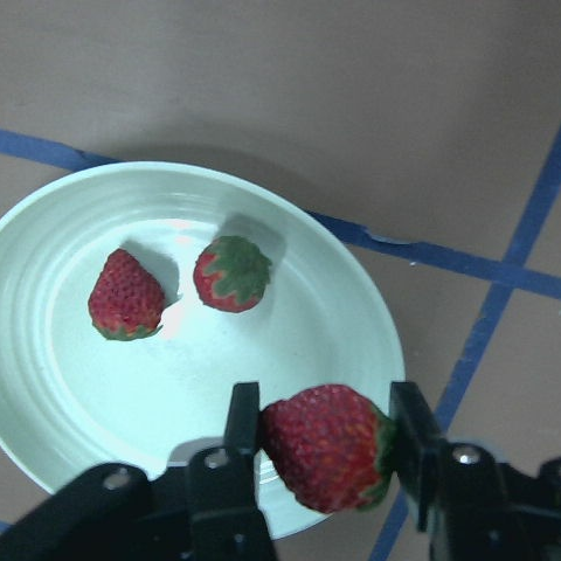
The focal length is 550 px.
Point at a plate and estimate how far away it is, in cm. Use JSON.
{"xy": [69, 400], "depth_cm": 27.2}
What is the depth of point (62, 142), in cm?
22.7
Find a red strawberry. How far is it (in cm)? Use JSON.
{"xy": [126, 300], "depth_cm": 22.5}
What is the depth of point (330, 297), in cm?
23.4
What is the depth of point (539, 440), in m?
0.266
